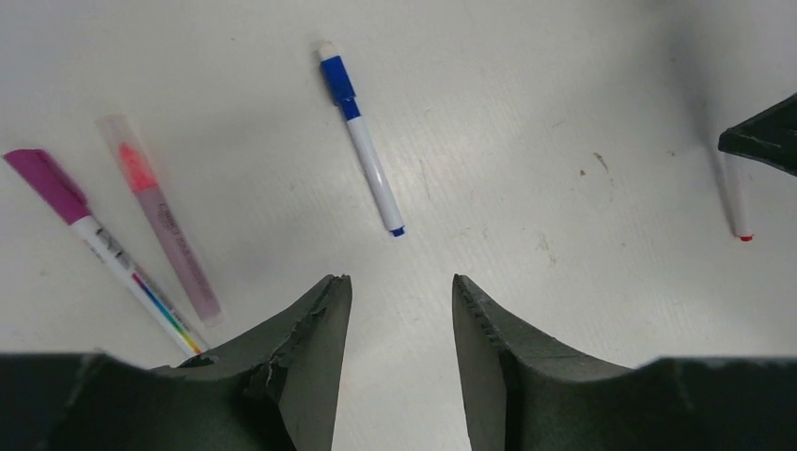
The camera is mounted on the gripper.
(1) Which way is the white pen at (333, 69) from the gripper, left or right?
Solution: left
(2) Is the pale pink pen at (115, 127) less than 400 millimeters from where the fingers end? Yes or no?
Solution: Yes
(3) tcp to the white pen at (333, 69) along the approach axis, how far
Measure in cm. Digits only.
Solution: 12.0
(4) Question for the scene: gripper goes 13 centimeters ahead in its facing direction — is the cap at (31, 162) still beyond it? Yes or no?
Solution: No
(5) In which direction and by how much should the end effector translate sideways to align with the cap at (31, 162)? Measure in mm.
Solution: left: 178
